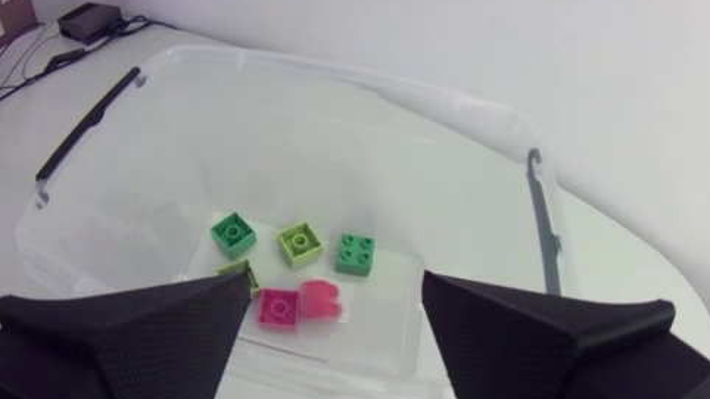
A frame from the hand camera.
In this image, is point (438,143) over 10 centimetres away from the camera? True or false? True.
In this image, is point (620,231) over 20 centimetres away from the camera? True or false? True.
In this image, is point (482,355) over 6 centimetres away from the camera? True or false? True.
